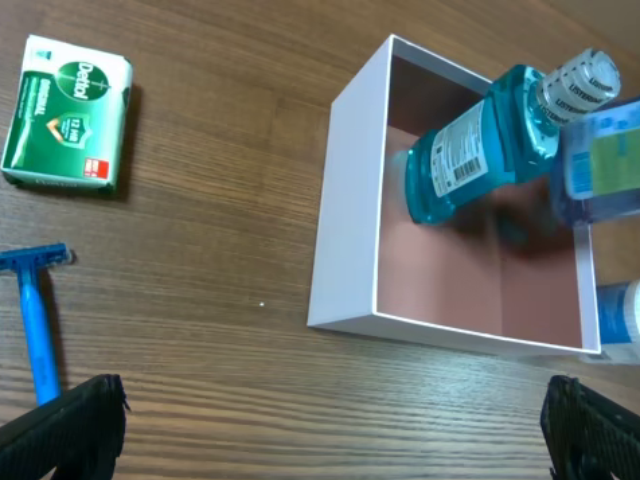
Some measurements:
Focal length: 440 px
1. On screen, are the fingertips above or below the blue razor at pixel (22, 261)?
below
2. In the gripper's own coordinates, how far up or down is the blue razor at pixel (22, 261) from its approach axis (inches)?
1.6 in down
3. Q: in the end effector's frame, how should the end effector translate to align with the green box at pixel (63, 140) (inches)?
6.1 in left, then 0.6 in up
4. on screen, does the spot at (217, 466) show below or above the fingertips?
below
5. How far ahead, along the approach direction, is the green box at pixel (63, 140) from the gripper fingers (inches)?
6.9 in
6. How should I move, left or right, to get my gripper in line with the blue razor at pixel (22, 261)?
left
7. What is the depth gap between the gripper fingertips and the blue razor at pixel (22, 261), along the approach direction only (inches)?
5.3 in
